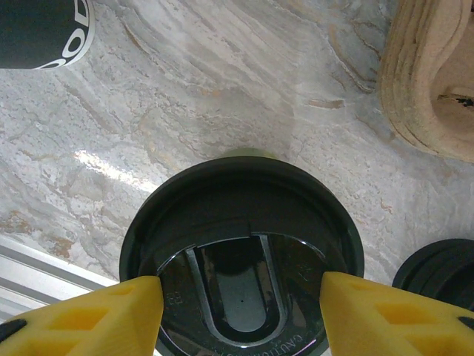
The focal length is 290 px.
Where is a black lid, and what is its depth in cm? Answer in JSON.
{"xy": [241, 235], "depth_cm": 8.1}
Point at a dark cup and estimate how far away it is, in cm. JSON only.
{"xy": [45, 33], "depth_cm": 14.2}
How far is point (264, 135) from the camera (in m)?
0.206
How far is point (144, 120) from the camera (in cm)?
20.5
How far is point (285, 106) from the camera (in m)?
0.200
